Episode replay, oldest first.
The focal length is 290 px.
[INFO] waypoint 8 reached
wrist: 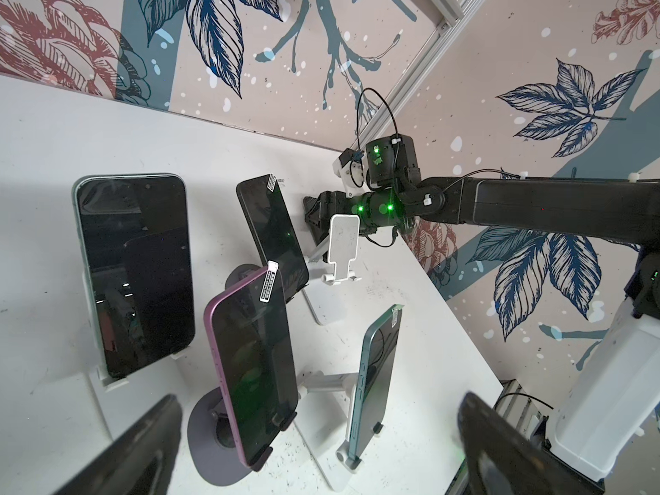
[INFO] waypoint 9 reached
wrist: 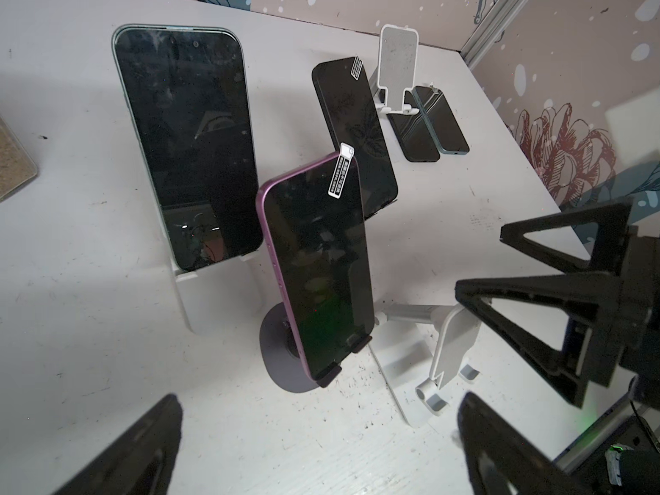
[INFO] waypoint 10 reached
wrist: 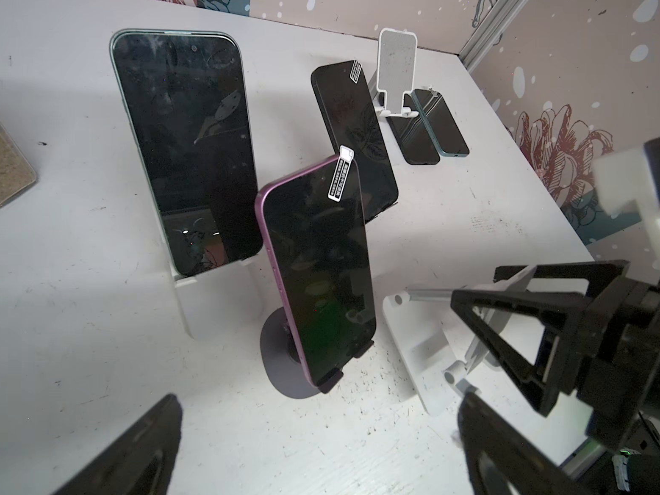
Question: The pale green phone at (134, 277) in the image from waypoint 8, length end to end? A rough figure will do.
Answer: Maybe 0.14 meters.

